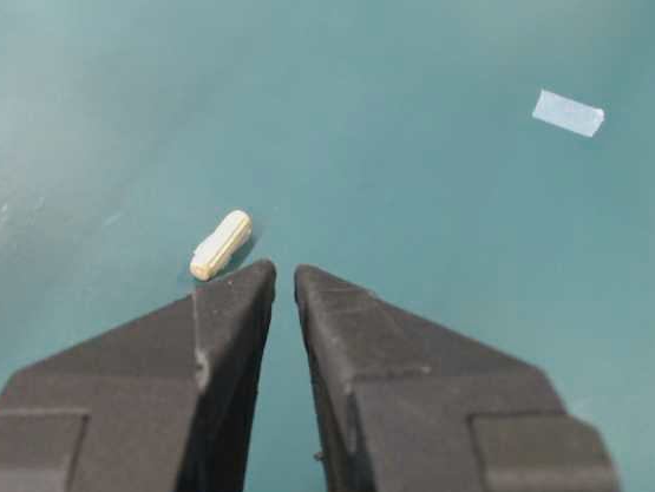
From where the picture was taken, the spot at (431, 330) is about 10.8 cm away.
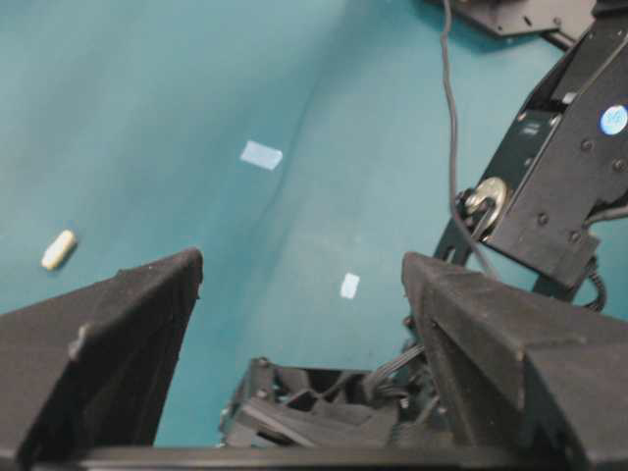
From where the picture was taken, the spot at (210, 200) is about 43.1 cm away.
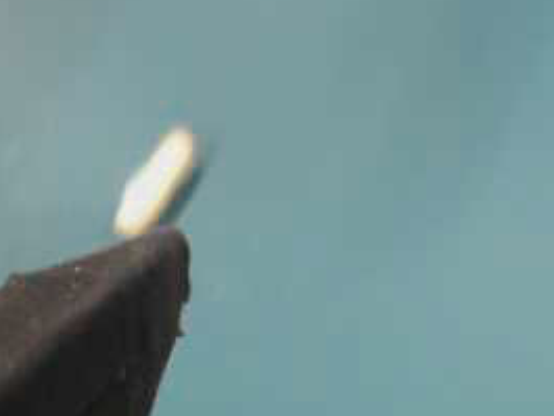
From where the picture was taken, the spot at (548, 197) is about 33.5 cm away.
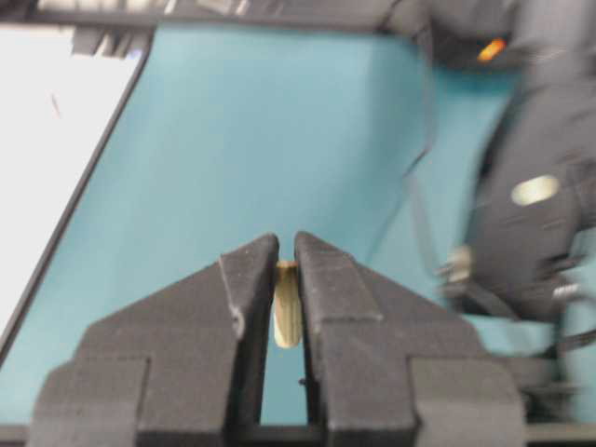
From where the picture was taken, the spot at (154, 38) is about 58.8 cm away.
